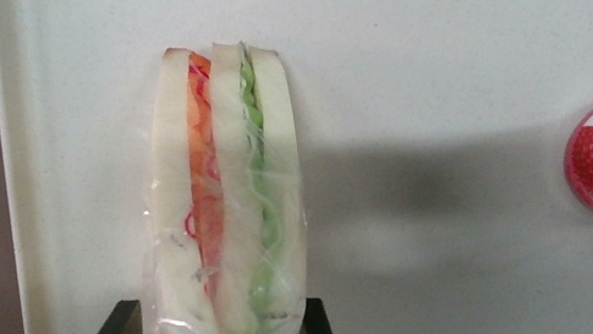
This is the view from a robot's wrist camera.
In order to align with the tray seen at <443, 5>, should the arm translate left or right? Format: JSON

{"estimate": "right"}

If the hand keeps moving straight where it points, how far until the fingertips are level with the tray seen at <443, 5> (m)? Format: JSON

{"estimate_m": 0.039}

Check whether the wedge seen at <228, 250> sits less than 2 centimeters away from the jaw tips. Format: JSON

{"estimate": false}

